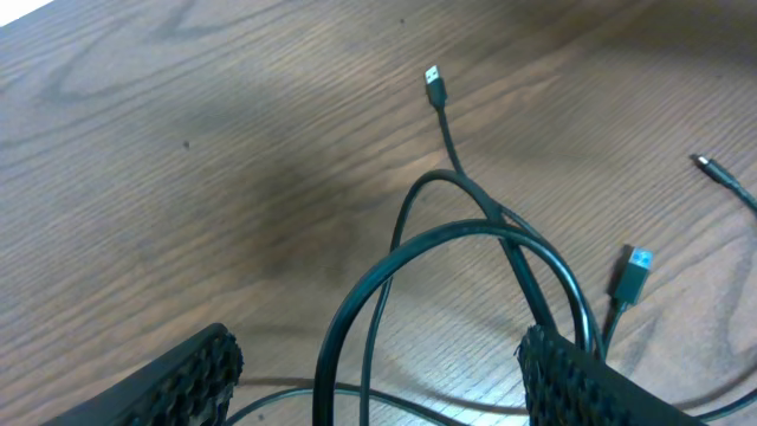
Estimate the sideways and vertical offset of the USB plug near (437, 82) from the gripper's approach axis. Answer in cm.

right: 4.5, up: 3.0

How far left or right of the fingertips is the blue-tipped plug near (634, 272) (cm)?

right: 17.6

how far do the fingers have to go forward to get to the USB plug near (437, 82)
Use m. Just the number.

0.258

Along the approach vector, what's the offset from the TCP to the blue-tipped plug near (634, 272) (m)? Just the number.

0.149

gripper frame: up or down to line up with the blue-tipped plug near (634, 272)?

down

